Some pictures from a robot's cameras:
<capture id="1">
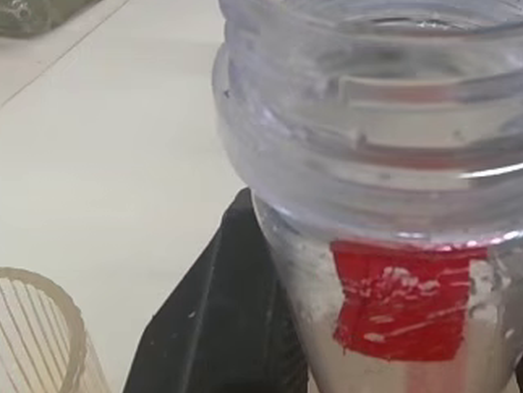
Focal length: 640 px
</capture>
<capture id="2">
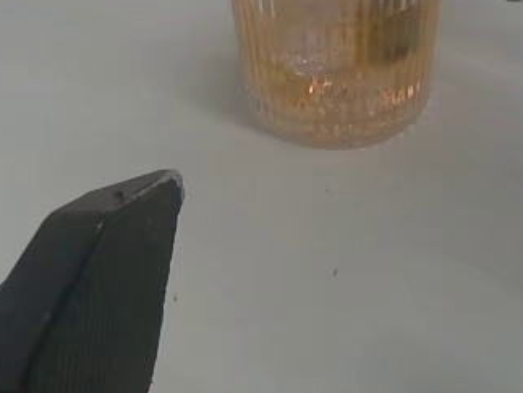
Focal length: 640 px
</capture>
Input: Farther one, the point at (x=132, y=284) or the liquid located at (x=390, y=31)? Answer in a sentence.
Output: When the point at (x=132, y=284) and the liquid located at (x=390, y=31) are compared by camera distance, the farther is the liquid located at (x=390, y=31).
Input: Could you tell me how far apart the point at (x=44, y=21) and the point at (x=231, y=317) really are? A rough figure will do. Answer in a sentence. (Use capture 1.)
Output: From the point at (x=44, y=21) to the point at (x=231, y=317) it is 487 millimeters.
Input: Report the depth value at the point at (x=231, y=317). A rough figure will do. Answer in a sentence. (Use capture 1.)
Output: The estimated depth of the point at (x=231, y=317) from the camera is 64 millimeters.
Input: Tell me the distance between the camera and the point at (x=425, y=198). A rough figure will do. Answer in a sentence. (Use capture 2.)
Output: The camera depth at the point at (x=425, y=198) is 188 millimeters.
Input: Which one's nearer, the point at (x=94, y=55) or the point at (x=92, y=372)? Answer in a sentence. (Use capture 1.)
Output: In the depth comparison of the point at (x=94, y=55) and the point at (x=92, y=372), the closer one is the point at (x=92, y=372).
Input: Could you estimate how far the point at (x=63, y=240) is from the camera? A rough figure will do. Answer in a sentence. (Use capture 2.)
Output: The point at (x=63, y=240) sits 75 millimeters from the camera.
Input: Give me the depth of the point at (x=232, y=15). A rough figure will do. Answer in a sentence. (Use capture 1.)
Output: The camera sees the point at (x=232, y=15) at a depth of 60 millimeters.
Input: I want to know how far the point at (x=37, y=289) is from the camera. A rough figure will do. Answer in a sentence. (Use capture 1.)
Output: Seen from the camera, the point at (x=37, y=289) lies at a depth of 172 millimeters.
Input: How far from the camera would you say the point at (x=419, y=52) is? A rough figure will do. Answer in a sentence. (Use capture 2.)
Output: The distance from the camera to the point at (x=419, y=52) is 200 millimeters.
